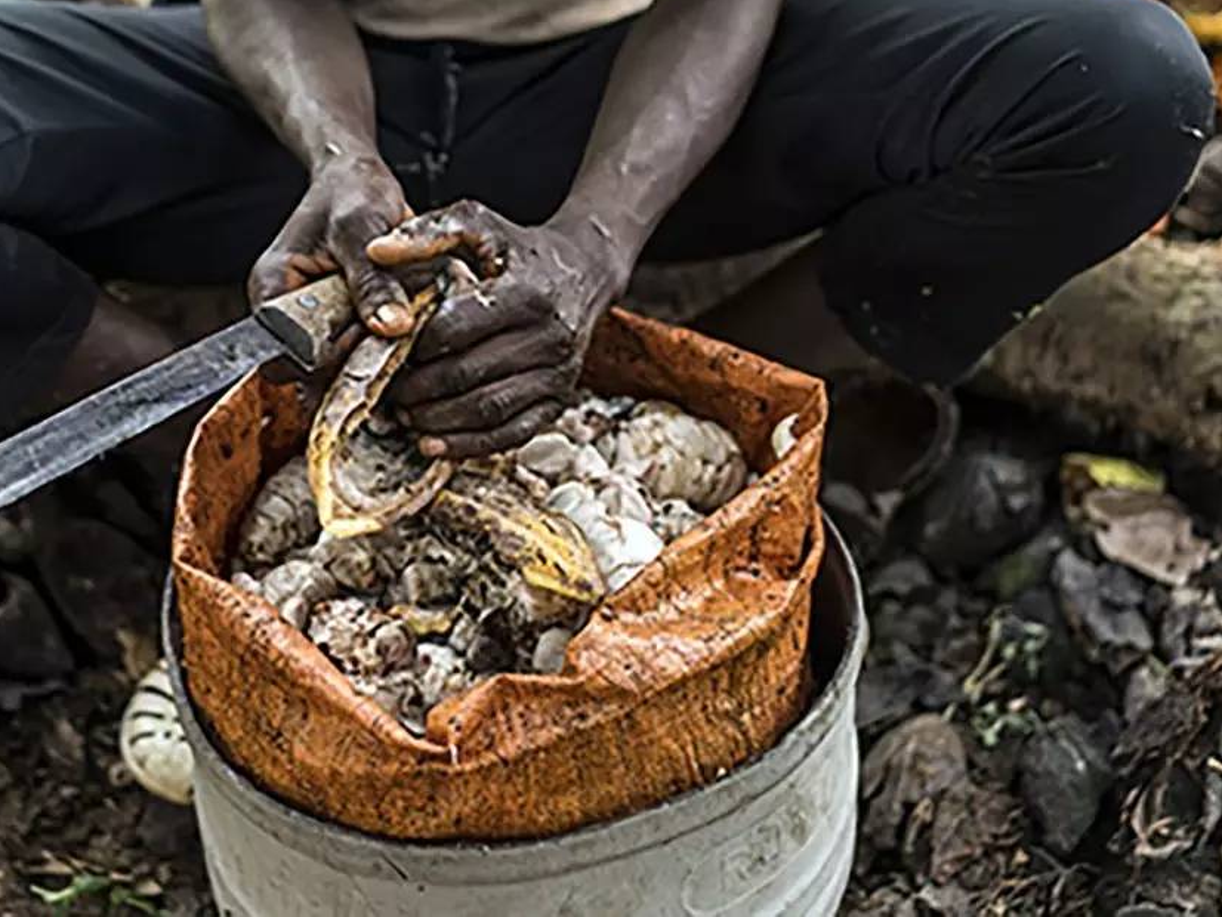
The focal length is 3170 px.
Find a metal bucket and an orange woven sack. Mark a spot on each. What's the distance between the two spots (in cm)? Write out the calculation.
Metal bucket: pixel (580, 870), depth ≈ 162.7 cm
Orange woven sack: pixel (525, 732), depth ≈ 159.4 cm
Gap in the image plane ≈ 8.1 cm
Depth gap = 162.7 − 159.4 = 3.3 cm
Distance = √(gap in the image plane² + depth gap²) = √(8.1² + 3.3²) = 8.7 cm
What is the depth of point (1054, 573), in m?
2.167
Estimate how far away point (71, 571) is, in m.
2.209
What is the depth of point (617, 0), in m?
2.062
